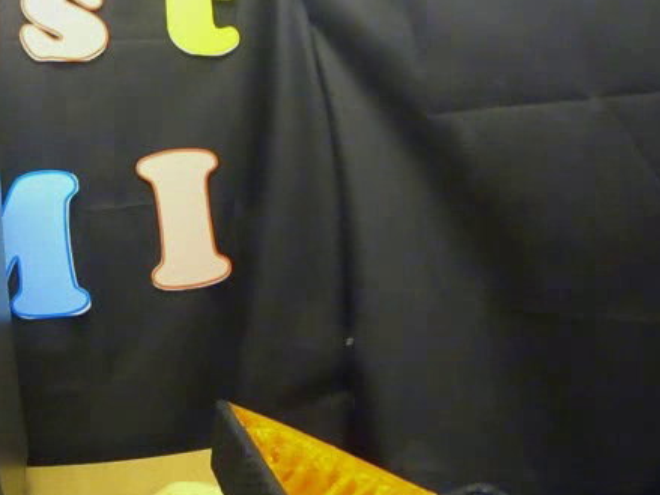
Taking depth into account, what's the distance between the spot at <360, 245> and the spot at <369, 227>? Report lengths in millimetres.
43 millimetres
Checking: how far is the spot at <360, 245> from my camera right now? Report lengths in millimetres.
958 millimetres
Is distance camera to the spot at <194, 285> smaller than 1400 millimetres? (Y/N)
Y
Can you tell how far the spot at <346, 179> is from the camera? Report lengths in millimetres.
959 millimetres
